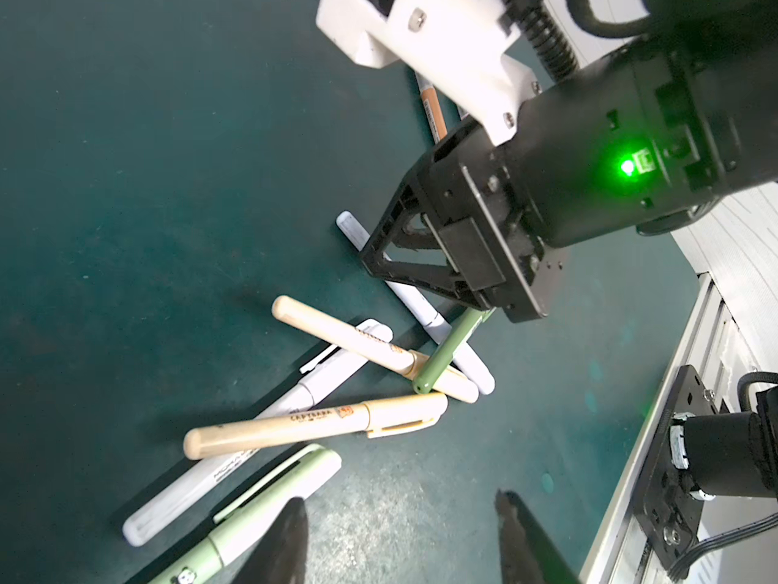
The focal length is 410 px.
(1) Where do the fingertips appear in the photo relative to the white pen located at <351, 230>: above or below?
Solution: The fingertips appear below the white pen located at <351, 230> in the photo.
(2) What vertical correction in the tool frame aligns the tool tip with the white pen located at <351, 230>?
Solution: Roughly 0.8 cm up.
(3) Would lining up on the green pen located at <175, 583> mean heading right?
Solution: no
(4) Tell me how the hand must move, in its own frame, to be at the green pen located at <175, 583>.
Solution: The hand-frame displacement from the fingertips to the green pen located at <175, 583> is 7.8 cm left, 6.4 cm down and 2.5 cm forward.
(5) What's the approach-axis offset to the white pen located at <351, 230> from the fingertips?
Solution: The white pen located at <351, 230> is 16.6 cm ahead.
